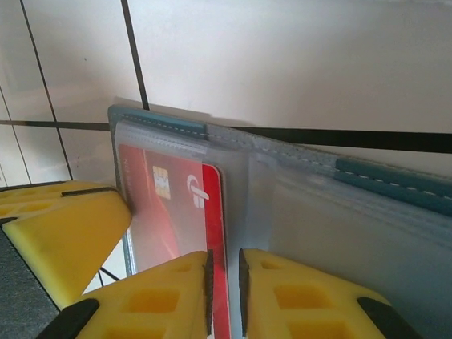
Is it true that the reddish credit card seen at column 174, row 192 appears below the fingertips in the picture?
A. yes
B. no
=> B
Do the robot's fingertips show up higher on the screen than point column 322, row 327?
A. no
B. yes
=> B
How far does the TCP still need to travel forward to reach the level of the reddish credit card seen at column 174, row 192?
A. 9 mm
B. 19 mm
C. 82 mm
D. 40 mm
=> B
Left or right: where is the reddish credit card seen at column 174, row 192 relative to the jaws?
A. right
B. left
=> B
